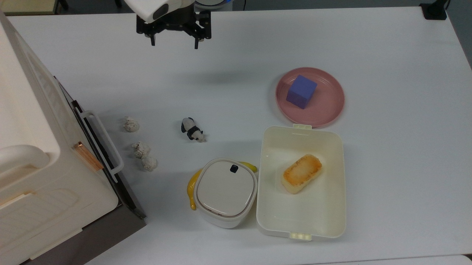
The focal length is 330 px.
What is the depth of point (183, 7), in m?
0.577
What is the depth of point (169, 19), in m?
0.598
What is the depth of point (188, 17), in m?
0.613
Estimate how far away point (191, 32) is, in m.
0.668
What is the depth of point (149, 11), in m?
0.521
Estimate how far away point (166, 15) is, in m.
0.589
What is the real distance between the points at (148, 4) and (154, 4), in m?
0.009
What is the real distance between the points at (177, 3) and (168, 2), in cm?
1.9
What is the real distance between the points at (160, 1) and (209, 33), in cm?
16.9
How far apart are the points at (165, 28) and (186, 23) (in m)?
0.044
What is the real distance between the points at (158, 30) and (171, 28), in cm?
2.7
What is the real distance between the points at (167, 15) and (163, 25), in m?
0.054
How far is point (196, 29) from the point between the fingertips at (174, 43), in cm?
6.6
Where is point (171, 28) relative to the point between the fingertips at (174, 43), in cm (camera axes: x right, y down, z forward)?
0.6, -1.2, -6.9
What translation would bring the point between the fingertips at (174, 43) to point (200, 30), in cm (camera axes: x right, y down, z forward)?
6.0, -1.7, -3.8
